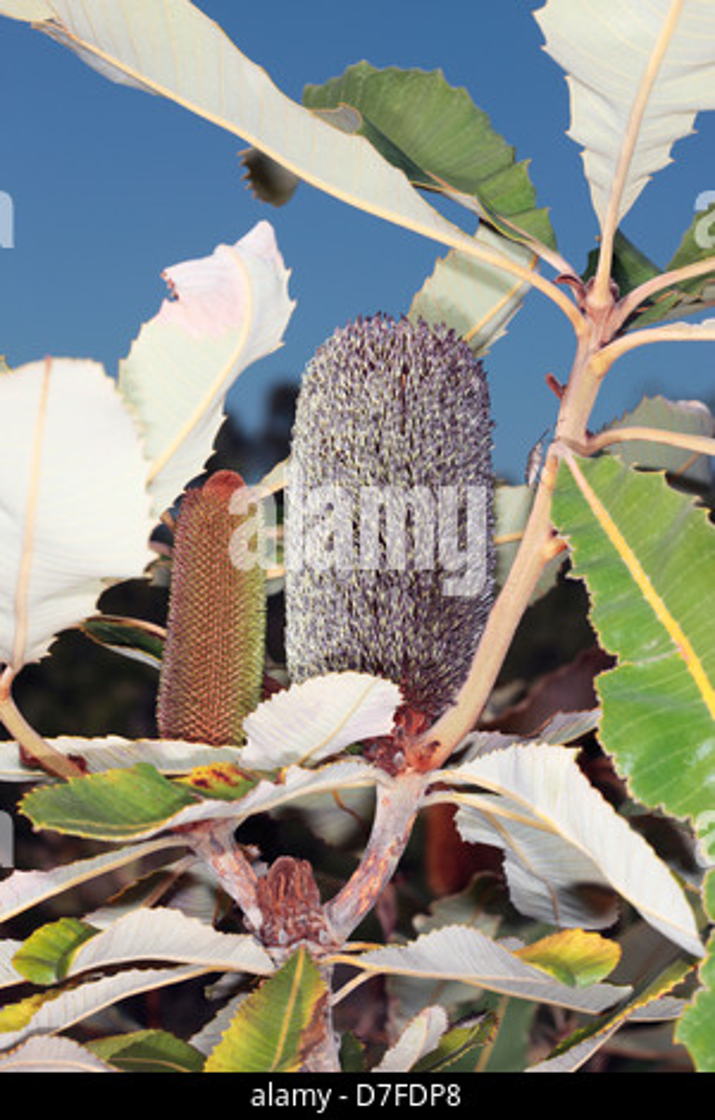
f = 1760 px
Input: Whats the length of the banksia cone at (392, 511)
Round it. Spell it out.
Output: Thirteen centimetres
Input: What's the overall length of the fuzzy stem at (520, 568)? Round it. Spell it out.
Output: Sixteen centimetres
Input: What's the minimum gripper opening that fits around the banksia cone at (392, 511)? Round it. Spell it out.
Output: Seven centimetres
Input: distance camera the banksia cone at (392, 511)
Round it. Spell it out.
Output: Fifty-eight centimetres
